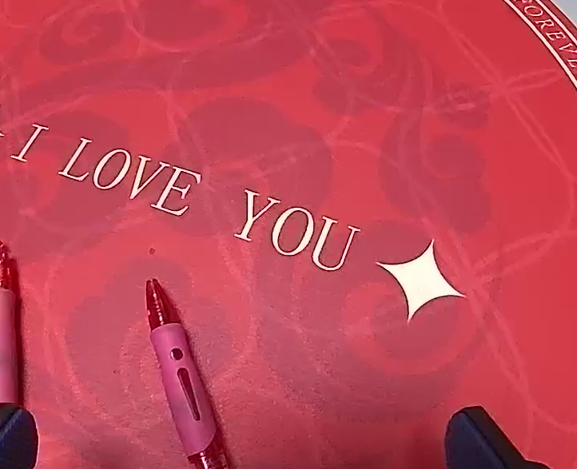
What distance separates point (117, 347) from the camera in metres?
0.148

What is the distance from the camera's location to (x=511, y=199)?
17.4cm

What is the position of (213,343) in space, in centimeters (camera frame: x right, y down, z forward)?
(-2.3, 3.4, 15.0)

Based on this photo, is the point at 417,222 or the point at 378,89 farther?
the point at 378,89

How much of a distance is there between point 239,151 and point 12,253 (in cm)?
9.3

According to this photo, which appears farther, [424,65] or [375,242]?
[424,65]

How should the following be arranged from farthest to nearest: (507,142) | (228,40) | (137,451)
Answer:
(228,40), (507,142), (137,451)

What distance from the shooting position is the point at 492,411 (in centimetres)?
14.1

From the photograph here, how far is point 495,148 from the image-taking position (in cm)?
18.5

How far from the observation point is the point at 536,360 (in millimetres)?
148

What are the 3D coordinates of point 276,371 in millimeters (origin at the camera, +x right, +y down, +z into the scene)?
(-3, 42, 146)

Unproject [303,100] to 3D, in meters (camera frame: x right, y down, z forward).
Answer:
(0.006, -0.054, 0.192)

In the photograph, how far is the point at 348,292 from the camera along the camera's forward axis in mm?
158

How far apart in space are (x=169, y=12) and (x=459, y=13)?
0.470 feet

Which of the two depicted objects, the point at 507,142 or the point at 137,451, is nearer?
the point at 137,451

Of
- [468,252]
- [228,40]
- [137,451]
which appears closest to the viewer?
[137,451]

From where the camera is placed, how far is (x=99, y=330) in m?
0.150

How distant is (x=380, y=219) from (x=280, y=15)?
0.113 metres

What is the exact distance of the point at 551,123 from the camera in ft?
0.630

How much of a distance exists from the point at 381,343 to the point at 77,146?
0.451 feet

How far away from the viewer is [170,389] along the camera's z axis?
0.134 metres

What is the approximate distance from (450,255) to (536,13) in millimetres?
164

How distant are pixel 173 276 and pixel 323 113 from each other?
0.282ft
